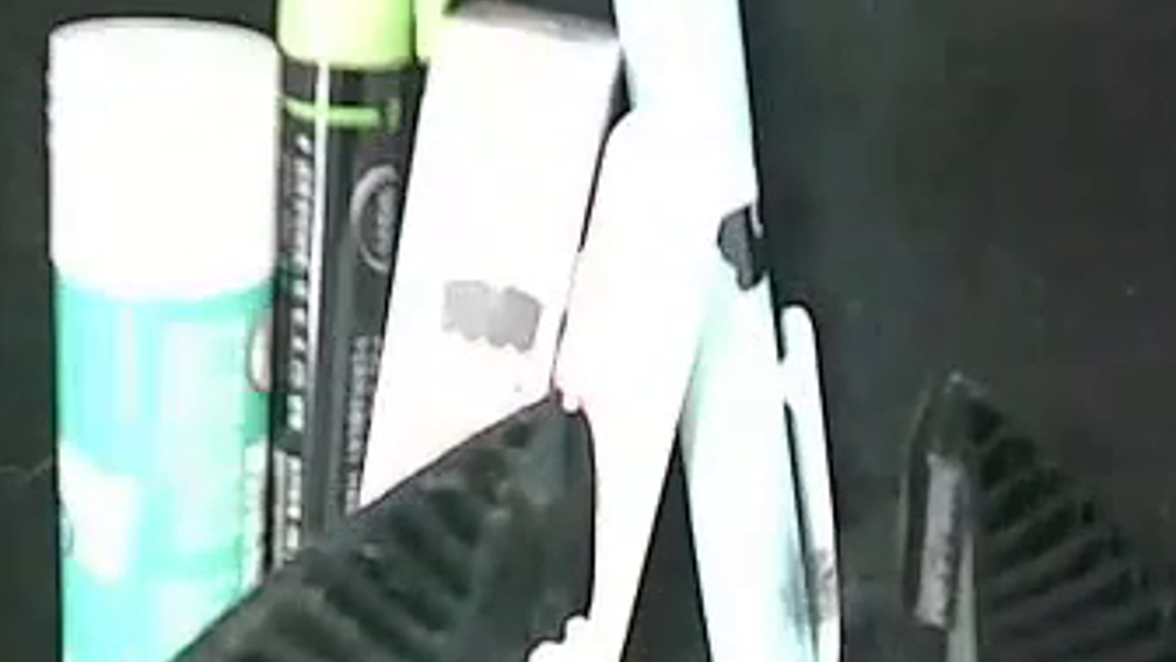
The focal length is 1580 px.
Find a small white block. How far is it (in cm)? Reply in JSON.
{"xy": [477, 253], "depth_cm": 14.9}
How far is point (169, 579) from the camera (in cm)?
16.3
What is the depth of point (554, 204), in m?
0.147
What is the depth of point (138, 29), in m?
0.156
